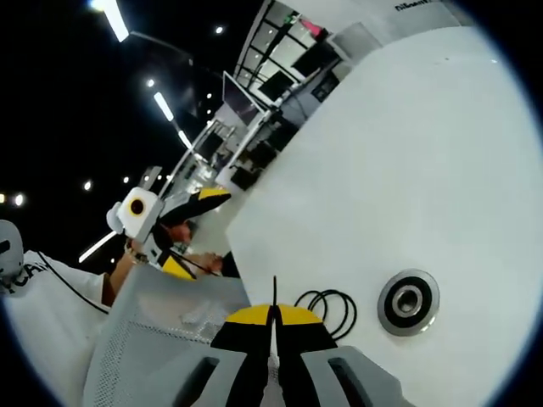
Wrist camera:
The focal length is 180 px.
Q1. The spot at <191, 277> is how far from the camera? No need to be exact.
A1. About 18 cm

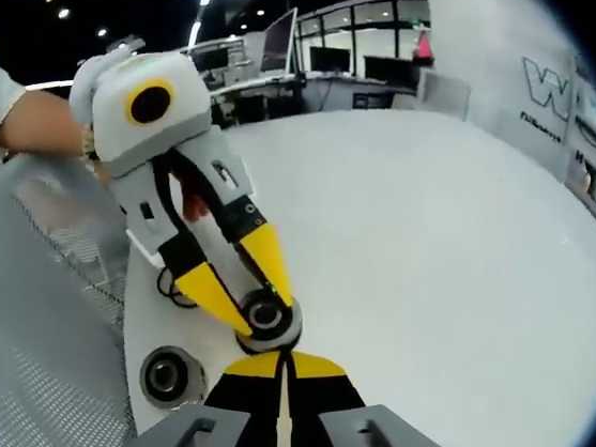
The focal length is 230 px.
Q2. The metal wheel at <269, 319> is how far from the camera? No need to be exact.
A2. About 12 cm

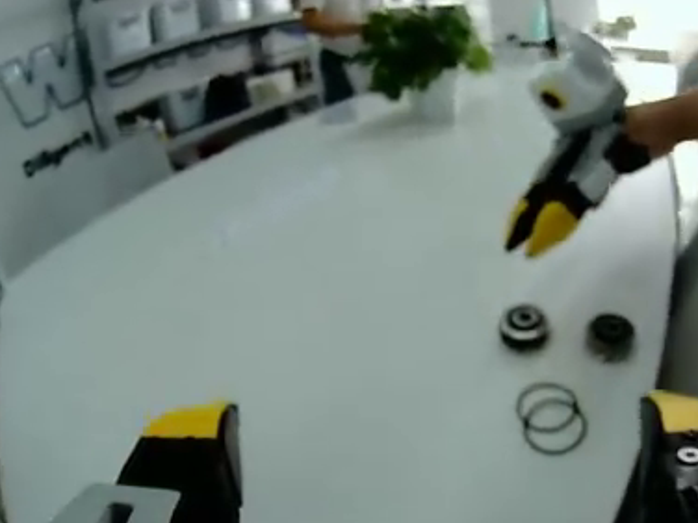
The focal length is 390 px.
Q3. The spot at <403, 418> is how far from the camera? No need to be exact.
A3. About 28 cm

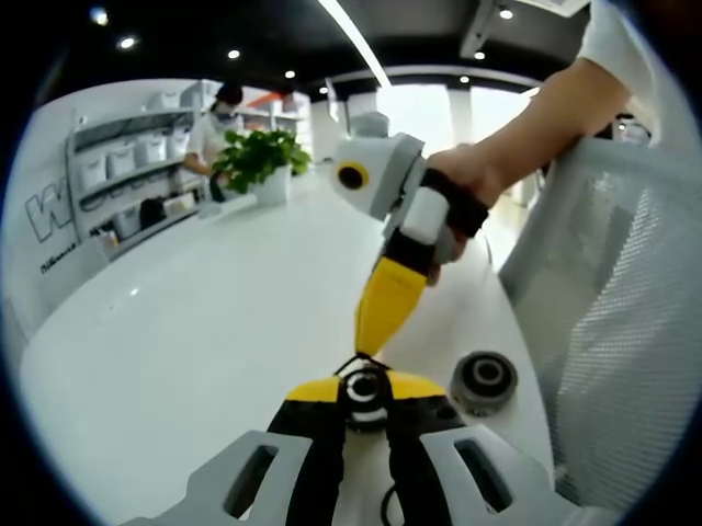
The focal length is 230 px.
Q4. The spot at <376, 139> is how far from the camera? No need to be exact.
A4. About 16 cm

